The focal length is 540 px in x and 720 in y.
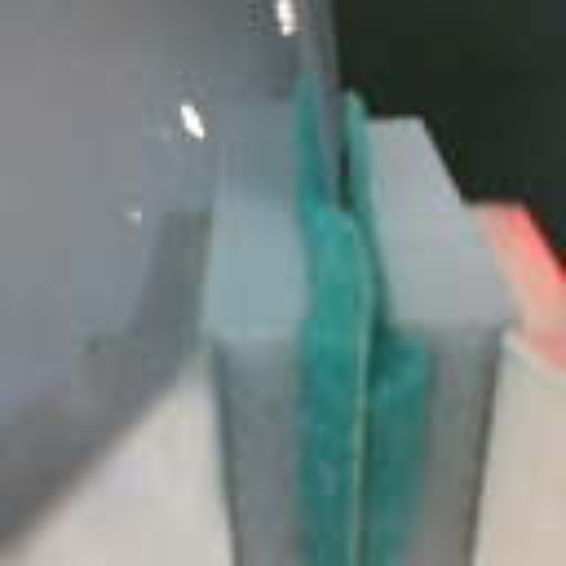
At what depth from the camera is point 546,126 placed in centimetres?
22.7

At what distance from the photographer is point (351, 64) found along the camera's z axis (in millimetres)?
219

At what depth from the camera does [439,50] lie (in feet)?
0.72

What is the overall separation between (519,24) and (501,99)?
2.2 cm

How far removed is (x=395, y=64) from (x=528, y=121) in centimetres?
5.9

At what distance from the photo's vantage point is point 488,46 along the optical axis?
0.22m

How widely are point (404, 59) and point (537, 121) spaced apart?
0.196 ft

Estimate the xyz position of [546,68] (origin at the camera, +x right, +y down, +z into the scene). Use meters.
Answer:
(0.107, -0.067, 0.220)

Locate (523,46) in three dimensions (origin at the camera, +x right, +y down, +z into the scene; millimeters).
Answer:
(97, -73, 218)

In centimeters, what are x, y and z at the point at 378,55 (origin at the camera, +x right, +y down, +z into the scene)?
(3.8, -7.0, 21.8)

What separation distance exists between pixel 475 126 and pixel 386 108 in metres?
0.04

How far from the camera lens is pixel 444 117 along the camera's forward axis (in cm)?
22.5

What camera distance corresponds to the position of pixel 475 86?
22.2 centimetres

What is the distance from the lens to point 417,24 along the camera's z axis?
8.46 inches

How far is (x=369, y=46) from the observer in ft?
0.71

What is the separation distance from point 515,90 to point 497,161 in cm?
2.2

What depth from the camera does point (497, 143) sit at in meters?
0.23

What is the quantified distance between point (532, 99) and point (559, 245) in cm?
5.1
